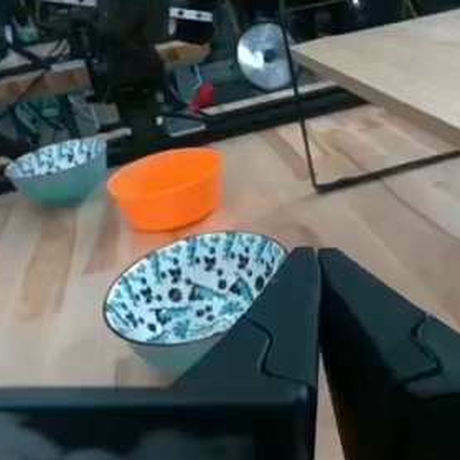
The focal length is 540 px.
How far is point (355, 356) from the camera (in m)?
0.077
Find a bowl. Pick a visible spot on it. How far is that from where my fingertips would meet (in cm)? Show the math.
Where the fingertips would meet: pixel (326, 276), depth ≈ 10.9 cm
Bowl: pixel (56, 173), depth ≈ 60.1 cm
Ahead = object depth - fingertip depth = 60.1 - 10.9 = 49.2 cm
Right of the fingertips ≈ -25.6 cm
Down from the fingertips ≈ -3.1 cm
Straight-line distance = √(ahead² + right² + down²) = √(49.2² + (-25.6)² + (-3.1)²) = 55.5 cm
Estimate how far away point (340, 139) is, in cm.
67.8
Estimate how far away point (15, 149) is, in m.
0.700
